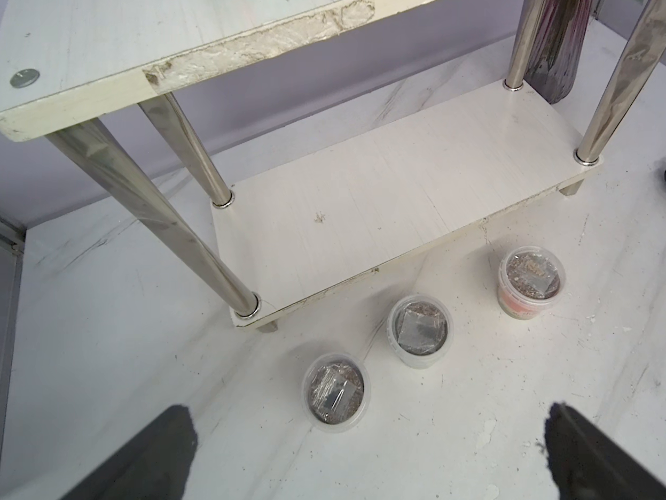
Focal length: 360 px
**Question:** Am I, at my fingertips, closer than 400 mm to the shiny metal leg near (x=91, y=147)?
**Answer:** Yes.

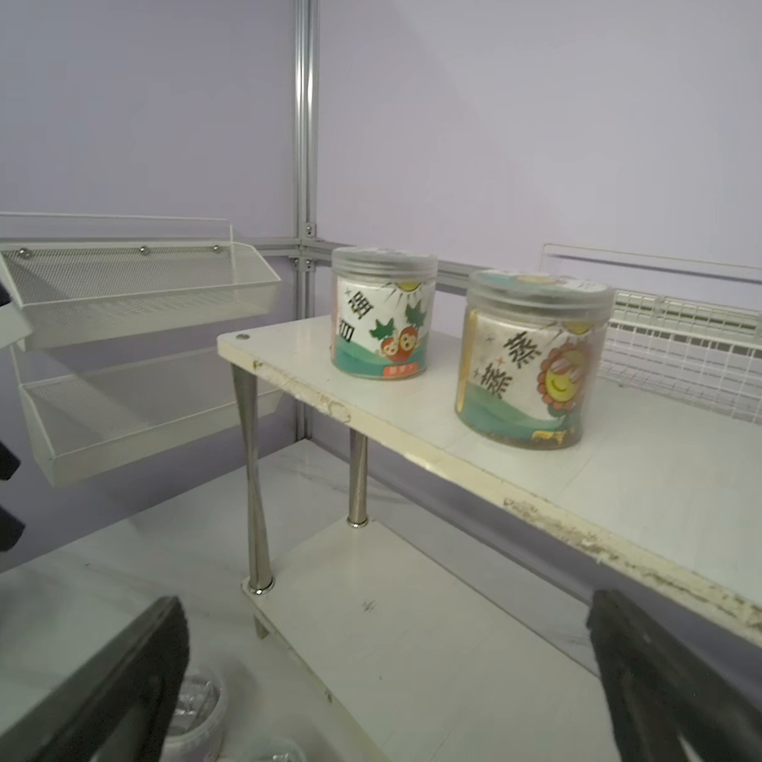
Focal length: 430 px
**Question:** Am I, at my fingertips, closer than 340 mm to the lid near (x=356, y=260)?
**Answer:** Yes.

